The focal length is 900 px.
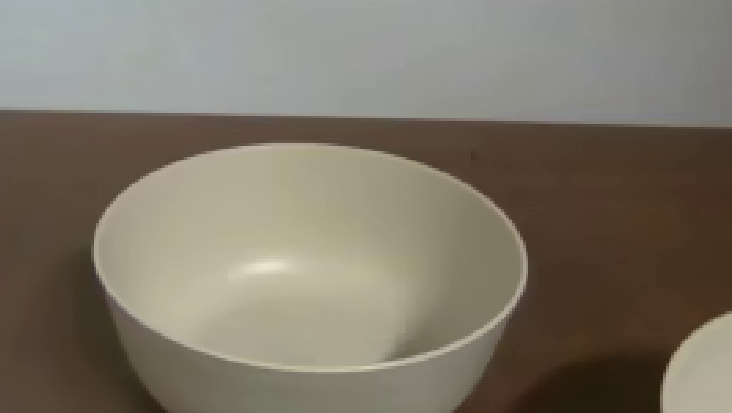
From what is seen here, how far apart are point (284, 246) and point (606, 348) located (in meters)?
0.155

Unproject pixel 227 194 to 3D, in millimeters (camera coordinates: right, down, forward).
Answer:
(-67, -6, 418)

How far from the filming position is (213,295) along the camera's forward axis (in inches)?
16.43

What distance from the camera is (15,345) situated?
385 mm

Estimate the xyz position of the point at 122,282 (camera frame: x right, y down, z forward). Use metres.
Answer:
(-0.099, 0.031, 0.353)

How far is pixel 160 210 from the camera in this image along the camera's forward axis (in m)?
0.390

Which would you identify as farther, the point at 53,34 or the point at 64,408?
the point at 53,34

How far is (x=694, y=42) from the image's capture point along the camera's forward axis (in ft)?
2.097

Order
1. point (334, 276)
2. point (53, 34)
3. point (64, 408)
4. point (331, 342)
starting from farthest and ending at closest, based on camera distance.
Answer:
point (53, 34) > point (334, 276) > point (331, 342) > point (64, 408)

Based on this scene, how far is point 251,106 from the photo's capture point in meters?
0.631

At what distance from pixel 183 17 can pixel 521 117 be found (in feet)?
0.810

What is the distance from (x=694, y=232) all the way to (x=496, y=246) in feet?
0.648

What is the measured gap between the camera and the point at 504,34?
0.624 metres

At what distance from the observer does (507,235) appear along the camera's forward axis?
14.76 inches

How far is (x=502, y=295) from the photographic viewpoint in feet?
1.160

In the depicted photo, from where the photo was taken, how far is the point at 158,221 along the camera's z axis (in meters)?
0.388

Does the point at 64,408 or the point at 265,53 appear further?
the point at 265,53

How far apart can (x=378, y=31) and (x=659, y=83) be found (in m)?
0.197

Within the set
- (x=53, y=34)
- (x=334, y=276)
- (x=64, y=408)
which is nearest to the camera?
(x=64, y=408)

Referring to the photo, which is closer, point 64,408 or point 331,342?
point 64,408

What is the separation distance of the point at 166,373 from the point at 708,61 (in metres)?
0.477

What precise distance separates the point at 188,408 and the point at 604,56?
0.429 meters

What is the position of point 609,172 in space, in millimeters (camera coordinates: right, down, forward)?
(149, -22, 591)
